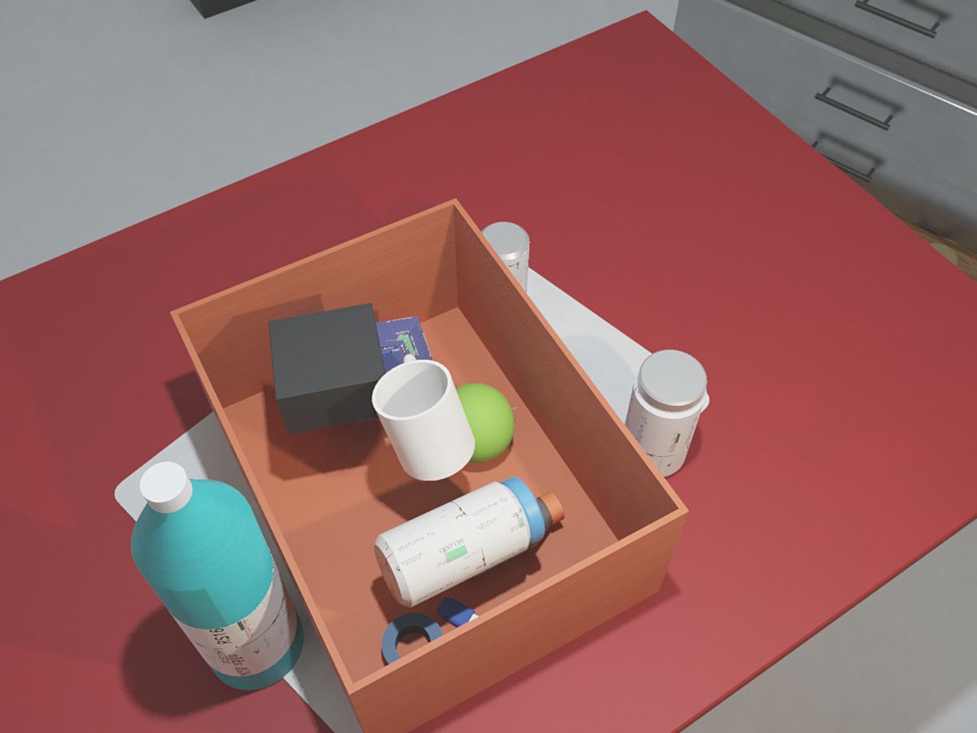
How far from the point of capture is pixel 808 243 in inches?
46.41

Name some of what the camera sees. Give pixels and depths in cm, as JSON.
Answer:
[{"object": "box", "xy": [326, 367], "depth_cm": 86.2}]

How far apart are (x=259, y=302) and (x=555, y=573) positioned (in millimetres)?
387

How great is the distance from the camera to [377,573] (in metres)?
0.930

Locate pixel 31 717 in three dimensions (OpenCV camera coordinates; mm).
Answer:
(-404, 310, 859)

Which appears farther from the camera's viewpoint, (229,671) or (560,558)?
(560,558)

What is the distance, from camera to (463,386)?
972mm

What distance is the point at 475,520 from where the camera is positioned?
32.76 inches

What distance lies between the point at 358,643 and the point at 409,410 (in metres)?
0.220

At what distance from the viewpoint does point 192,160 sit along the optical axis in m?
2.476

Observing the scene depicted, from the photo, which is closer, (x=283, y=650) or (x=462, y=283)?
(x=283, y=650)

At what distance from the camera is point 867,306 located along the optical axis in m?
1.124

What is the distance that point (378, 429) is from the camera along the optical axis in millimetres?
1022

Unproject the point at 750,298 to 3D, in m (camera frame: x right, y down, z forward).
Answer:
(0.304, -0.079, 1.130)

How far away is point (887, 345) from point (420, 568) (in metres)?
0.609

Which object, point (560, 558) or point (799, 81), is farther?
point (799, 81)

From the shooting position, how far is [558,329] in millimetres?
1101

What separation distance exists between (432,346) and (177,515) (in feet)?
1.554
